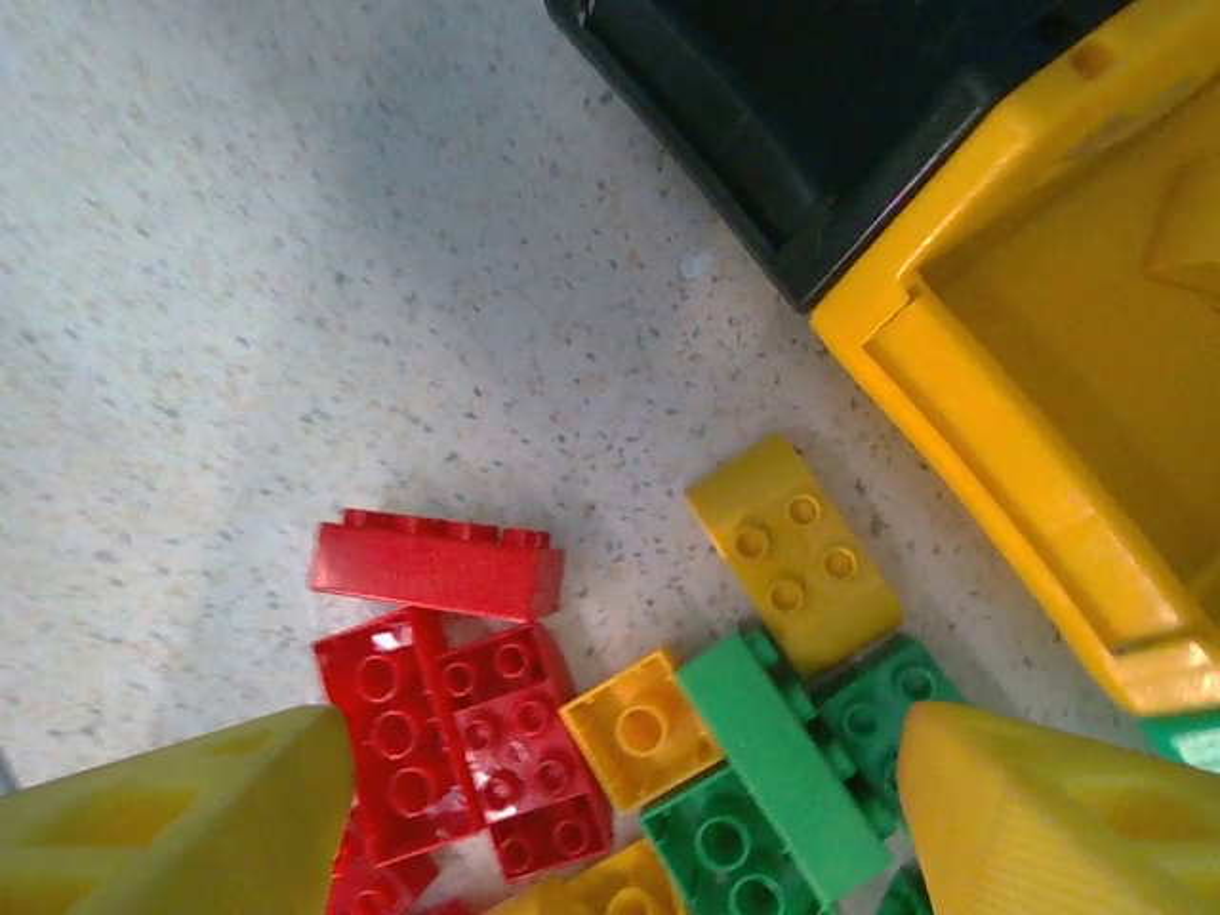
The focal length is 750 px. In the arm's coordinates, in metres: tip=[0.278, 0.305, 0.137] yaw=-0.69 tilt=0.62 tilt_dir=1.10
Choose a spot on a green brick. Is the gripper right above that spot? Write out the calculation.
Green brick: at (759, 719)
Where the gripper would land: (684, 654)
Gap right in the picture: about 0.018 m
Gap up in the picture: about -0.015 m
Picture right, in the arm's axes = (cos(yaw), sin(yaw)) = (cos(-0.69), sin(-0.69)) = (0.771, -0.637)
Picture up, in the arm's axes = (-sin(yaw), cos(yaw)) = (0.637, 0.771)
Move = gap right * picture right + gap up * picture up = 0.018 * (0.771, -0.637) + (-0.015) * (0.637, 0.771) = (0.004, -0.023) m
Goal = tip + move = (0.278, 0.305) + (0.004, -0.023) = (0.282, 0.282) m
Length of the move = sqrt(0.004^2 + (-0.023)^2) = 0.023 m
Lined up (within 0.02 m)? 0.023 >= 0.02, so no
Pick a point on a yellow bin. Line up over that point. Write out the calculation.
Yellow bin: at (1026, 319)
Where the gripper would land: (684, 654)
Gap right in the picture: about 0.095 m
Gap up in the picture: about 0.089 m
Picture right, in the arm's axes = (cos(yaw), sin(yaw)) = (cos(-0.69), sin(-0.69)) = (0.771, -0.637)
Picture up, in the arm's axes = (-sin(yaw), cos(yaw)) = (0.637, 0.771)
Move = gap right * picture right + gap up * picture up = 0.095 * (0.771, -0.637) + 0.089 * (0.637, 0.771) = (0.130, 0.008) m
Goal = tip + move = (0.278, 0.305) + (0.130, 0.008) = (0.408, 0.313) m
Length of the move = sqrt(0.130^2 + 0.008^2) = 0.130 m
Lined up to begin with (within 0.02 m)? 0.130 >= 0.02, so no
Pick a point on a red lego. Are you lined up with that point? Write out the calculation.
Red lego: at (460, 567)
Where the gripper would land: (684, 654)
Gap right in the picture: about -0.057 m
Gap up in the picture: about 0.024 m
Picture right, in the arm's axes = (cos(yaw), sin(yaw)) = (cos(-0.69), sin(-0.69)) = (0.771, -0.637)
Picture up, in the arm's axes = (-sin(yaw), cos(yaw)) = (0.637, 0.771)
Move = gap right * picture right + gap up * picture up = -0.057 * (0.771, -0.637) + 0.024 * (0.637, 0.771) = (-0.029, 0.055) m
Goal = tip + move = (0.278, 0.305) + (-0.029, 0.055) = (0.249, 0.360) m
Length of the move = sqrt((-0.029)^2 + 0.055^2) = 0.062 m
Lined up (within 0.02 m)? 0.062 >= 0.02, so no
